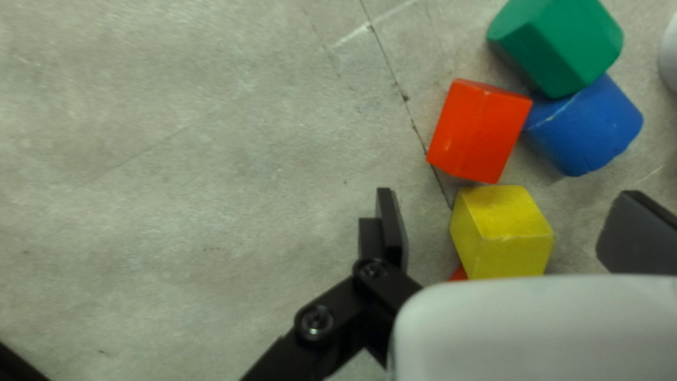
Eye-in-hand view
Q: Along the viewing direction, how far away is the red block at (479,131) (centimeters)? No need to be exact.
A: 17 centimeters
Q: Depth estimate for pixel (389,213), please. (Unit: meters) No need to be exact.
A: 0.13 meters
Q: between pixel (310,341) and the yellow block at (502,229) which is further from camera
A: the yellow block at (502,229)
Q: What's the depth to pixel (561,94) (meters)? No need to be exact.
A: 0.17 meters
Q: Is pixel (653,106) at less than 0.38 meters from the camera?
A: yes
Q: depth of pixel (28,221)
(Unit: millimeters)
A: 216 millimeters
